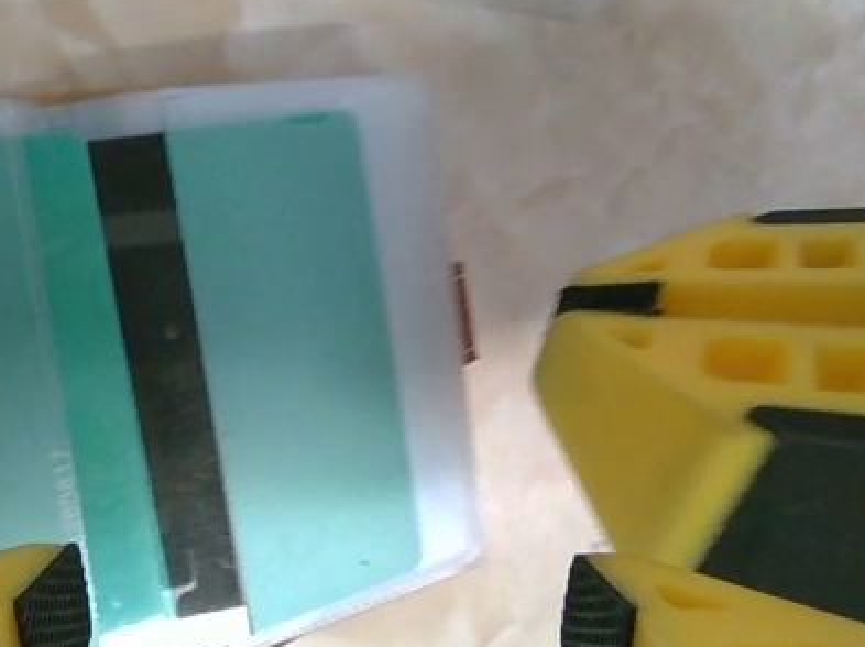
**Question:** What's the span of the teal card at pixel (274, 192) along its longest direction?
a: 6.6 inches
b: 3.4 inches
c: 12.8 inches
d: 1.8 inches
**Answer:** b

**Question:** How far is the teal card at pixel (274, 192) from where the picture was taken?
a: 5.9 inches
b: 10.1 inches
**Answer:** a

